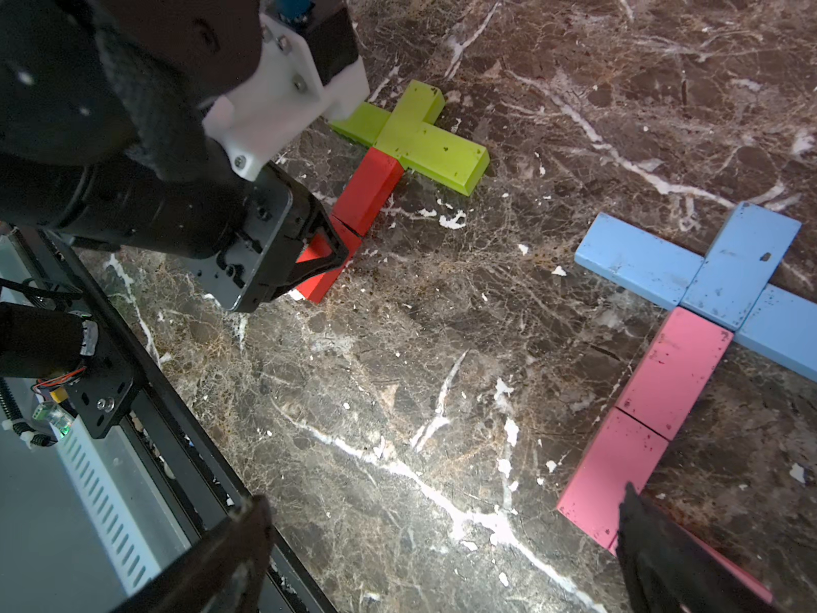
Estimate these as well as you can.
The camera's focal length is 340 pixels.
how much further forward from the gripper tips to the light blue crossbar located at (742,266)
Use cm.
10.9 cm.

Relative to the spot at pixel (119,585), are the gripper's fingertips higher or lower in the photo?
Higher.

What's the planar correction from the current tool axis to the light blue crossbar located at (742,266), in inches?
Right by 6.1 in, then up by 1.1 in.

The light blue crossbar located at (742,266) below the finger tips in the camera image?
No.

